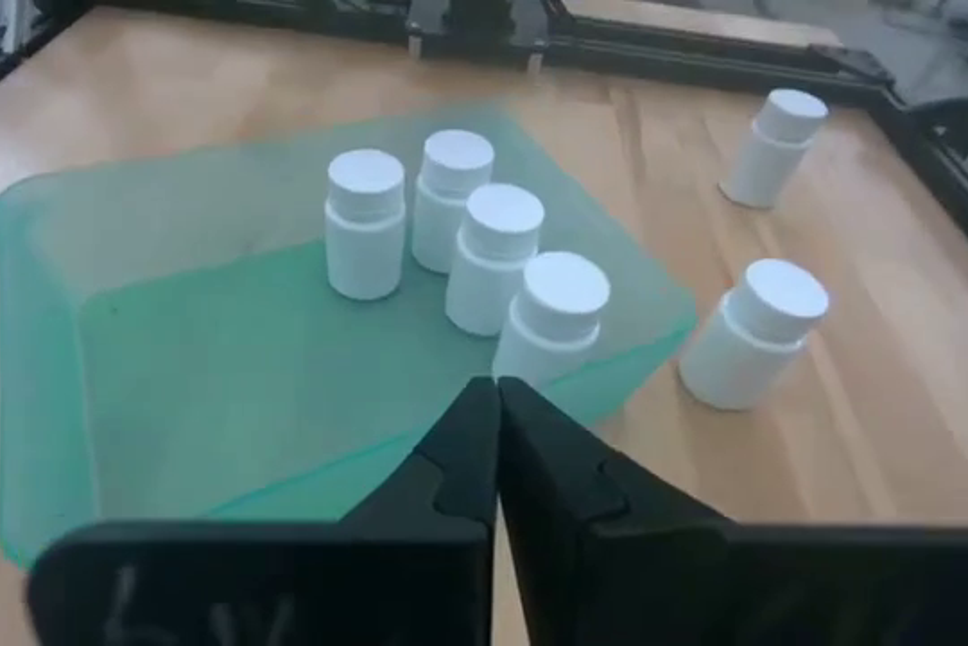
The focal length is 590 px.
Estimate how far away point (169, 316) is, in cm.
29.7
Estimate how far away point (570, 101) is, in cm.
49.5
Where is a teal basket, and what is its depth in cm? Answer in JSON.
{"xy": [219, 393], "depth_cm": 27.0}
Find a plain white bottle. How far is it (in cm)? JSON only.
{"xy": [750, 341], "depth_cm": 26.0}
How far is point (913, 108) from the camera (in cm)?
48.9
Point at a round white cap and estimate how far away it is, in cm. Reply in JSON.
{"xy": [778, 302], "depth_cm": 24.8}
